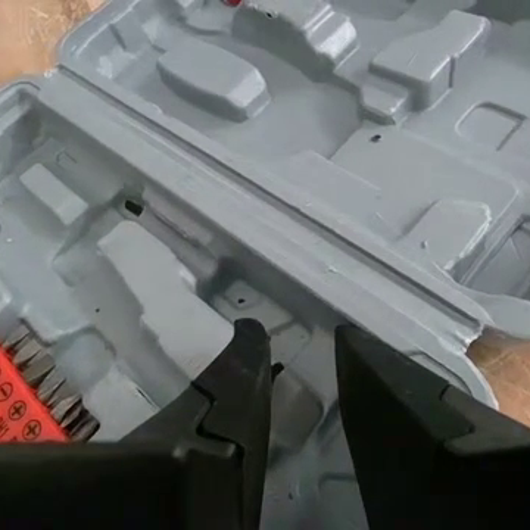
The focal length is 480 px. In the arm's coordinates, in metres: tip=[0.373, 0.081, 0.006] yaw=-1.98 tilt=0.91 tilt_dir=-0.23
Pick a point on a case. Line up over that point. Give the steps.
Case: pixel (390, 167)
Going straight down, the gripper lands at: (317, 363)
Gap right in the image ~ 0.025 m
Gap up in the image ~ 0.059 m
Image right, in the arm's axes = (cos(yaw), sin(yaw)) = (cos(-1.98), sin(-1.98)) = (-0.398, -0.917)
Image up, in the arm's axes = (-sin(yaw), cos(yaw)) = (0.917, -0.398)
Move = gap right * image right + gap up * image up = 0.025 * (-0.398, -0.917) + 0.059 * (0.917, -0.398) = (0.044, -0.046) m
New position = tip + move = (0.373, 0.081) + (0.044, -0.046) = (0.417, 0.035) m
Length of the move = sqrt(0.044**2 + (-0.046)**2) = 0.064 m
Lined up to begin with (within 0.02 m)? 0.064 >= 0.02, so no
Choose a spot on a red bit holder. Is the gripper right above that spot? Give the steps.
Red bit holder: pixel (11, 402)
Going straight down, the gripper lands at: (317, 363)
Gap right in the image ~ -0.083 m
Gap up in the image ~ -0.007 m
Image right, in the arm's axes = (cos(yaw), sin(yaw)) = (cos(-1.98), sin(-1.98)) = (-0.398, -0.917)
Image up, in the arm's axes = (-sin(yaw), cos(yaw)) = (0.917, -0.398)
Move = gap right * image right + gap up * image up = -0.083 * (-0.398, -0.917) + (-0.007) * (0.917, -0.398) = (0.027, 0.079) m
New position = tip + move = (0.373, 0.081) + (0.027, 0.079) = (0.400, 0.160) m
Length of the move = sqrt(0.027**2 + 0.079**2) = 0.083 m
Lined up (within 0.02 m)? 0.083 >= 0.02, so no
